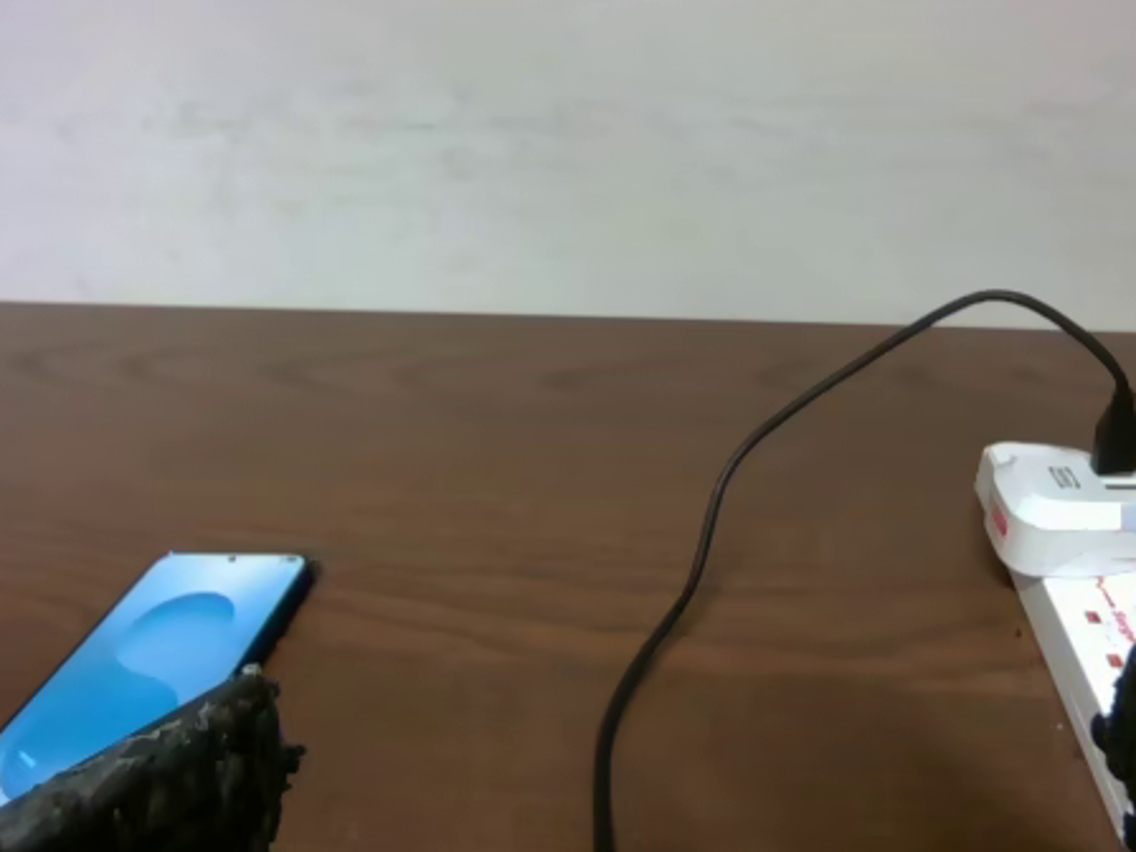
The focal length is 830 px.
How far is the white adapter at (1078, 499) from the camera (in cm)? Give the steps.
Real size ~ 5.1 cm
Edge pixels: (1078, 452), (1078, 576)
Size in pixels = 576 - 452 = 124 px
Depth = focal length * real size / size in pixels = 830 * 5.1 / 124 = 34.1 cm
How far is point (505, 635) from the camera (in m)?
0.34
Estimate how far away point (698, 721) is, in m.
0.30
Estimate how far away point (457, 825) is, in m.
0.27
